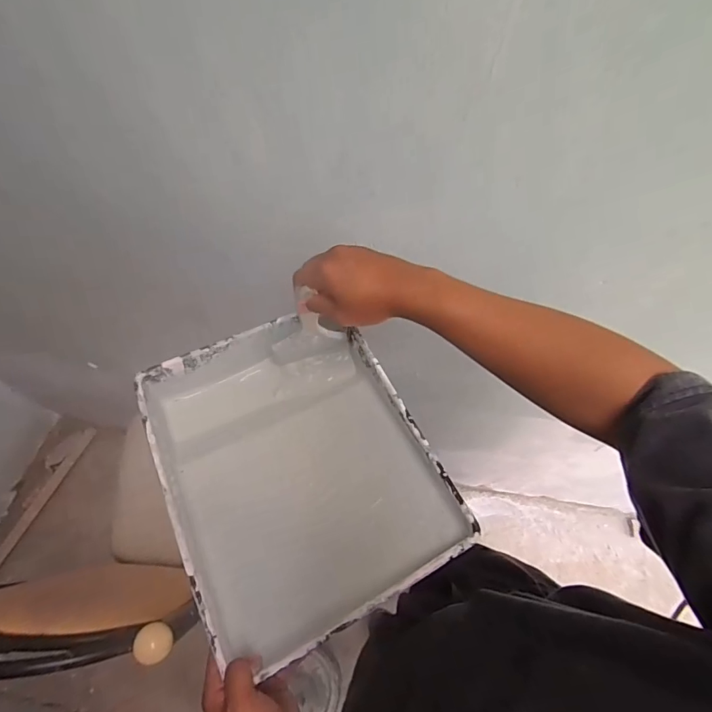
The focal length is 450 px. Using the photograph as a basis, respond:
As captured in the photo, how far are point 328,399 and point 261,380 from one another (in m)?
0.10

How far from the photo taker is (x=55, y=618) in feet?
1.98

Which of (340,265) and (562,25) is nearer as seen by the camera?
(562,25)

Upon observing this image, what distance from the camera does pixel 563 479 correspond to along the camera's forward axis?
128.9 centimetres

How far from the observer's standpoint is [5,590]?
693 mm

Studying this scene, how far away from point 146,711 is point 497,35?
65.59 inches

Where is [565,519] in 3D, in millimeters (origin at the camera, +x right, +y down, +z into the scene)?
(684, 533, 1460)

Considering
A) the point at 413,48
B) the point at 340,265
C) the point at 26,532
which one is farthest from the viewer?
the point at 26,532

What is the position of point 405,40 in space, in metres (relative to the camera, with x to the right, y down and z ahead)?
(0.039, -0.248, 0.351)

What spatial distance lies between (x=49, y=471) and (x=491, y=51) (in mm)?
1877

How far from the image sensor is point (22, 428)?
4.972 ft

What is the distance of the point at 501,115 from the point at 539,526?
1404 millimetres

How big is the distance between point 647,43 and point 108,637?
0.83 metres

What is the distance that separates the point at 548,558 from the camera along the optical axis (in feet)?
4.68

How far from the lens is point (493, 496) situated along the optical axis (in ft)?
5.03

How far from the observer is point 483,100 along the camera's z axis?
38.2 cm

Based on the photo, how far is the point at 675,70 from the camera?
1.126 ft

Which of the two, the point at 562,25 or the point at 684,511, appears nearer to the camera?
the point at 684,511

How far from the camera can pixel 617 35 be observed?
0.33 m

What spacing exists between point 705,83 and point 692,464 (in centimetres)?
29.6

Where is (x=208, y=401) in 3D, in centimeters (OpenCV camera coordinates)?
(-20.1, 6.2, 61.0)

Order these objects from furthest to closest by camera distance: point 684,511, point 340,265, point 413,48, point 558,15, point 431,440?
point 431,440, point 340,265, point 413,48, point 558,15, point 684,511
